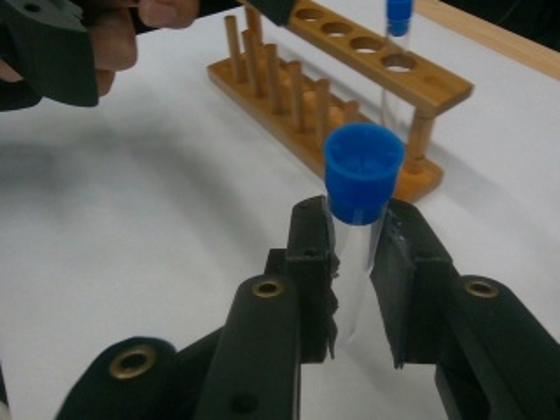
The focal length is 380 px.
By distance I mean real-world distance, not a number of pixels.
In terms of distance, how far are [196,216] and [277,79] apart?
0.123m

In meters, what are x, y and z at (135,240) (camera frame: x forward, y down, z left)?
(0.267, 0.021, 0.097)

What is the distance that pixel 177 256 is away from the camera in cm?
25.5

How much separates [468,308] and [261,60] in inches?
11.57

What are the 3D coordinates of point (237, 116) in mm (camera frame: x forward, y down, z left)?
(350, -85, 38)

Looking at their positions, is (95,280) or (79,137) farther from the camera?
(79,137)

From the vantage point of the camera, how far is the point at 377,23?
45.7cm

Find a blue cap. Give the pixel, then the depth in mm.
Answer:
(364, 172), 64 mm

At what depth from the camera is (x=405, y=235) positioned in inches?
3.14

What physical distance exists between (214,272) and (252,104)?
0.524 ft

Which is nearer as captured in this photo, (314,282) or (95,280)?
(314,282)

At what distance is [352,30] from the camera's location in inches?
10.46

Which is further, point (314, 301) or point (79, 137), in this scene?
point (79, 137)

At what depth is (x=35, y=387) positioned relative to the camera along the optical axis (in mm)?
209

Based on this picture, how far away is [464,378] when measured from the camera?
67 mm

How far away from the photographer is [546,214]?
0.254 m

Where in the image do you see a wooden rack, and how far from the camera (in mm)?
[364, 67], 238 mm

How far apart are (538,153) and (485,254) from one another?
4.85 inches

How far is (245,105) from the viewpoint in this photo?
0.345 m
